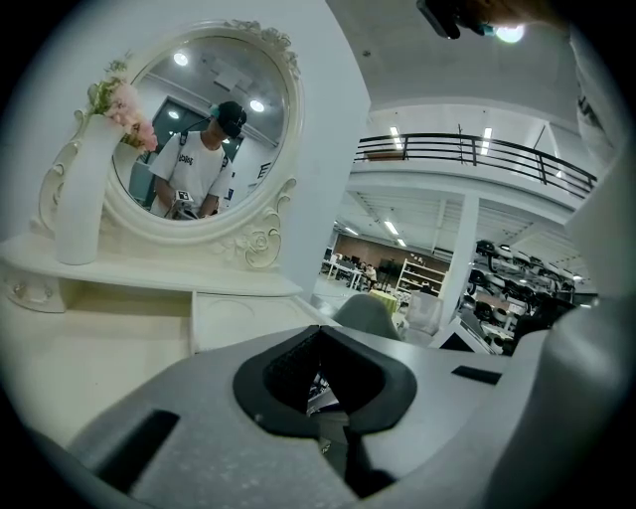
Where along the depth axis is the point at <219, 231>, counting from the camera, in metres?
0.327m
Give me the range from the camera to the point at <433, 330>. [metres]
1.347m
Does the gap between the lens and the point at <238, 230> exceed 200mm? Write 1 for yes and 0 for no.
1
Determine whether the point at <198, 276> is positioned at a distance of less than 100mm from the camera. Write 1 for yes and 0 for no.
0
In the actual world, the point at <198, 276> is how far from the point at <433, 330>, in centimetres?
209.6cm
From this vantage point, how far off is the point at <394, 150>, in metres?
2.406m
